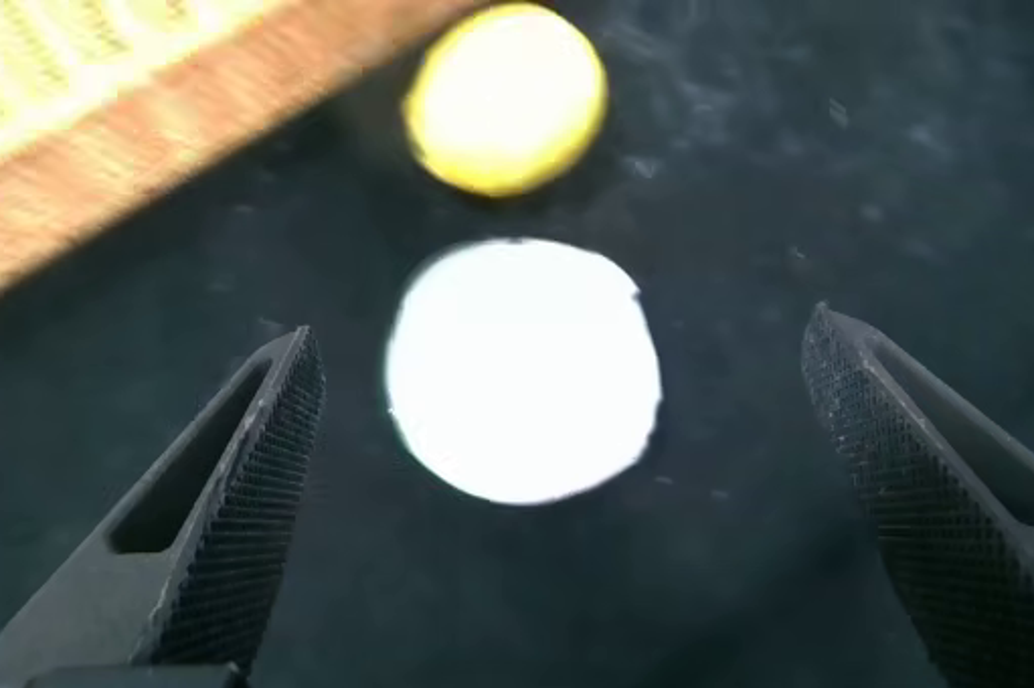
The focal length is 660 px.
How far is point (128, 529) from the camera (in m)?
0.079
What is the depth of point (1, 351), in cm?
26.1
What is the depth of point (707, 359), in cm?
28.7
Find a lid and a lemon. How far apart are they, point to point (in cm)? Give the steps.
Lid: at (523, 369), depth ≈ 25.7 cm
Lemon: at (506, 100), depth ≈ 24.6 cm
Offset across the image ≈ 10.2 cm
Depth offset = 25.7 − 24.6 = 1.1 cm
Straight-line distance = √(offset across the image² + depth offset²) = √(10.2² + 1.1²) = 10.3 cm
